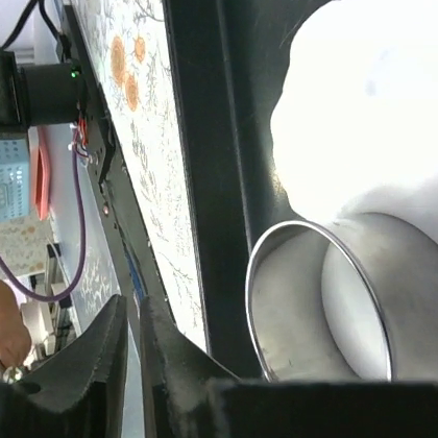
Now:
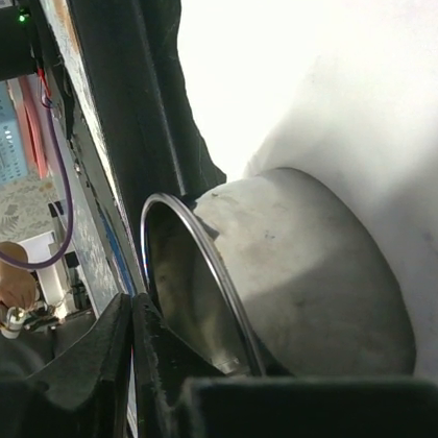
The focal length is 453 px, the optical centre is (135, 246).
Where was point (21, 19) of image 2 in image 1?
[72, 75]
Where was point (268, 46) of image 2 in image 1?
[376, 126]
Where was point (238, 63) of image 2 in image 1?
[340, 135]
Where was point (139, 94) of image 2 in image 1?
[220, 150]
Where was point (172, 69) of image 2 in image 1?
[258, 132]
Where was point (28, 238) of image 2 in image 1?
[5, 279]
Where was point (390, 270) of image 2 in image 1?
out of view
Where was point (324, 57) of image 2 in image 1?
[431, 138]
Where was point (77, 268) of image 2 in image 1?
[69, 310]
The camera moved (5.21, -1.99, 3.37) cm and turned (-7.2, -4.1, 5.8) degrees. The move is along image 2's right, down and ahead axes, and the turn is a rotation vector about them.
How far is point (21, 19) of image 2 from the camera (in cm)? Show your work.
In image 1: (72, 75)
Lens distortion: small
Corrected for the turn = (72, 75) rotated by (7.2, 4.1, -5.8) degrees = (81, 14)
Parallax in x = 81 − 21 = 60 px
Pixels from centre = 81 − 135 = -54 px
Depth = (focal length × move right − pixels from centre × move ahead) / parallax = (453 × 5.21 − (-54) × 3.37) / 60 = (2360.13 − (-181.98)) / 60 = 2542.11 / 60 = 42.4 cm
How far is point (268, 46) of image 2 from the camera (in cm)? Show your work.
In image 1: (376, 126)
Lens distortion: small
Corrected for the turn = (376, 126) rotated by (7.2, 4.1, -5.8) degrees = (414, 28)
Parallax in x = 414 − 268 = 146 px
Pixels from centre = 414 − 135 = 279 px
Depth = (focal length × move right − pixels from centre × move ahead) / parallax = (453 × 5.21 − 279 × 3.37) / 146 = (2360.13 − 940.23) / 146 = 1419.9 / 146 = 9.7 cm
